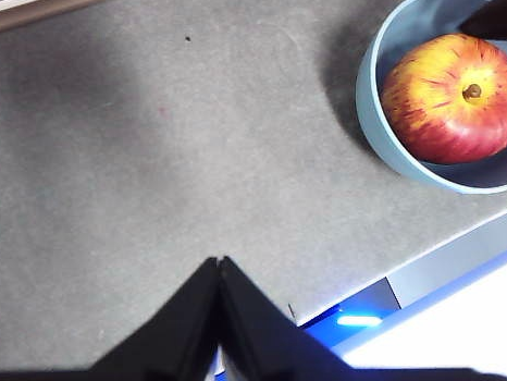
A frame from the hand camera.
To line the tool tip up with the apple at (455,93), do you move up or down in the image? Answer in JSON.
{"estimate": "up"}
To get the bowl at (433,13) straight ahead of the gripper, up or down in its camera view? Answer in JSON.
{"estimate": "up"}
To center the gripper on the apple at (455,93), go left or right? Answer in JSON.
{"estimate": "right"}
What is the remaining forward travel for the fingers to reach the apple at (455,93) in cm? Answer in JSON.
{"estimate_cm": 16.0}
Side of the bowl at (433,13) with respect to the end effector: left or right? Answer in JSON.
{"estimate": "right"}
What is the forward (approach-axis) distance from the jaw tips to the bowl at (433,13) in cm? Answer in JSON.
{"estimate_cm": 21.5}
